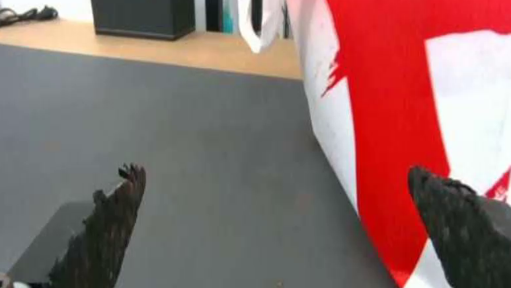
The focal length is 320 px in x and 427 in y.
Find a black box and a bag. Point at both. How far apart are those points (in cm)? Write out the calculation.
Black box: at (142, 6), depth ≈ 70.1 cm
Bag: at (433, 41), depth ≈ 14.8 cm
Gap in the image plane ≈ 40.0 cm
Depth gap = 70.1 − 14.8 = 55.3 cm
Distance = √(gap in the image plane² + depth gap²) = √(40.0² + 55.3²) = 68.3 cm
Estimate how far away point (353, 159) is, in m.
0.209
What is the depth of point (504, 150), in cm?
13.6
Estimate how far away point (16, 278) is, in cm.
7.4
